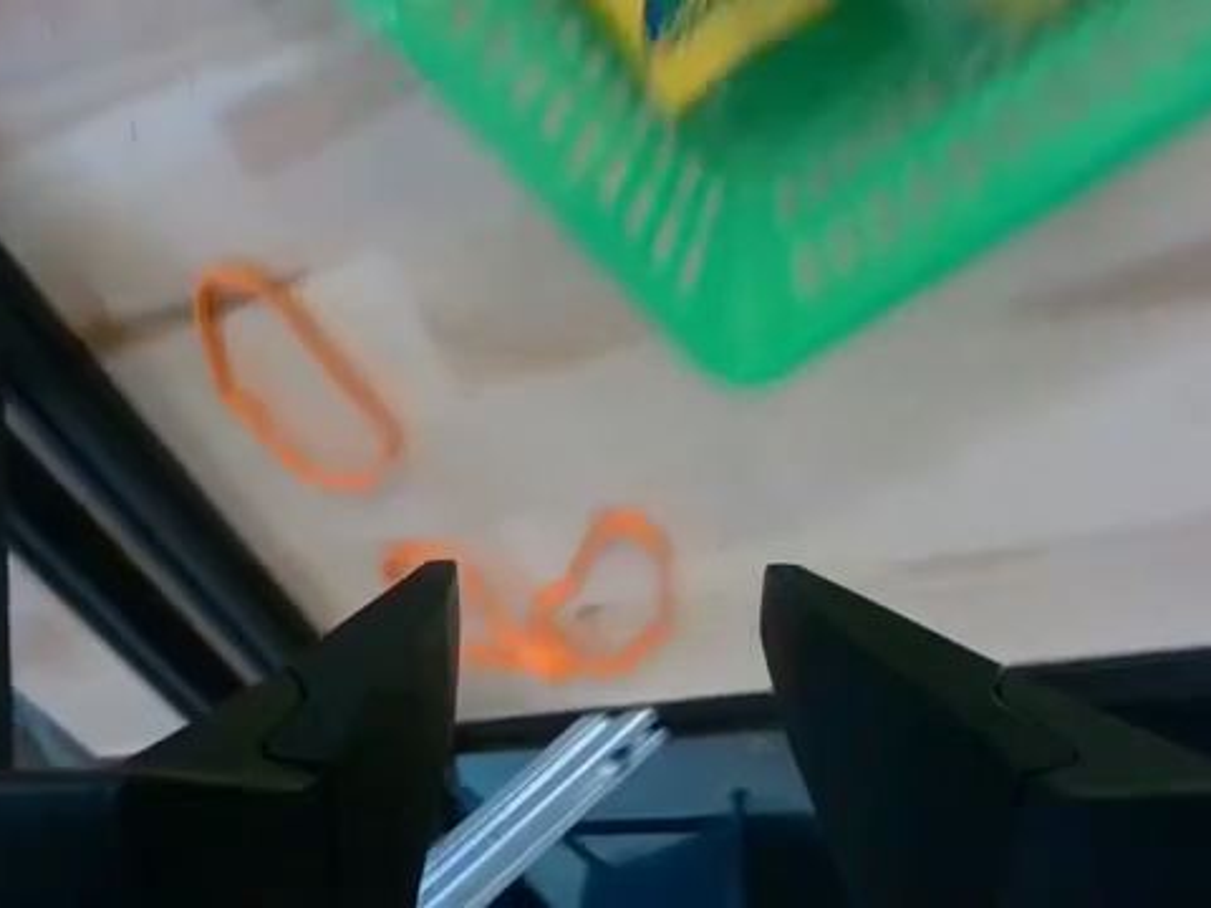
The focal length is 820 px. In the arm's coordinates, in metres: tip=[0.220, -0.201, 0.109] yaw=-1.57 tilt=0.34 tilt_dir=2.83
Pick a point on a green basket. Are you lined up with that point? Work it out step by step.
Green basket: pixel (773, 213)
Going straight down, the gripper lands at: (621, 265)
Offset right in the picture ≈ 0.027 m
Offset up in the picture ≈ 0.025 m
Picture right, in the arm's axes = (cos(yaw), sin(yaw)) = (cos(-1.57), sin(-1.57)) = (0.001, -1.000)
Picture up, in the arm's axes = (-sin(yaw), cos(yaw)) = (1.000, 0.001)
Move = offset right · picture right + offset up · picture up = 0.027 · (0.001, -1.000) + 0.025 · (1.000, 0.001) = (0.025, -0.027) m
Goal = tip + move = (0.220, -0.201) + (0.025, -0.027) = (0.245, -0.228) m
Length of the move = √(0.025² + (-0.027)²) = 0.037 m
Lined up (within 0.02 m)? 0.037 ≥ 0.02, so no
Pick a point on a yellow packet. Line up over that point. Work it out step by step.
Yellow packet: pixel (690, 39)
Going straight down, the gripper lands at: (621, 265)
Offset right in the picture ≈ 0.009 m
Offset up in the picture ≈ 0.053 m
Picture right, in the arm's axes = (cos(yaw), sin(yaw)) = (cos(-1.57), sin(-1.57)) = (0.001, -1.000)
Picture up, in the arm's axes = (-sin(yaw), cos(yaw)) = (1.000, 0.001)
Move = offset right · picture right + offset up · picture up = 0.009 · (0.001, -1.000) + 0.053 · (1.000, 0.001) = (0.053, -0.009) m
Goal = tip + move = (0.220, -0.201) + (0.053, -0.009) = (0.273, -0.210) m
Length of the move = √(0.053² + (-0.009)²) = 0.054 m
Lined up before moving (within 0.02 m)? 0.054 ≥ 0.02, so no
